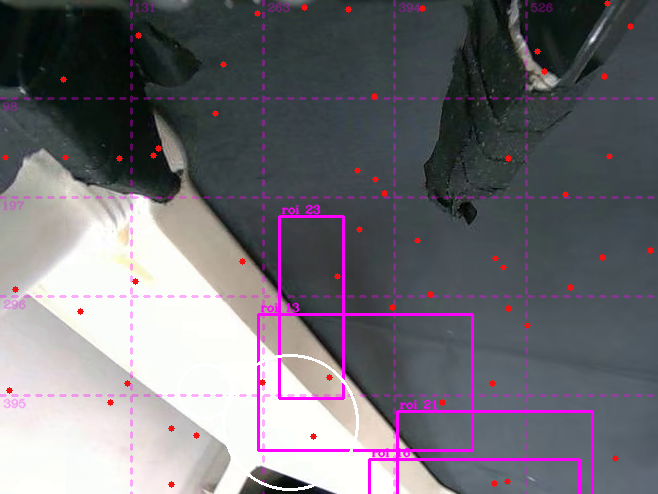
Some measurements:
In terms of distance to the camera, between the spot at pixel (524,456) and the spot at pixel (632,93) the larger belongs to the spot at pixel (524,456).
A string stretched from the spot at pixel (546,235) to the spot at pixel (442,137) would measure 9.0 centimetres.
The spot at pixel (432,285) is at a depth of 20.2 centimetres.
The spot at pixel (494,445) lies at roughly 30.1 centimetres from the camera.
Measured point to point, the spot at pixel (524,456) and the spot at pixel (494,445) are 2.1 centimetres apart.
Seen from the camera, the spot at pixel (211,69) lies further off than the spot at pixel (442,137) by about 7.4 centimetres.
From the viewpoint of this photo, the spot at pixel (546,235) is 15.4 centimetres away.
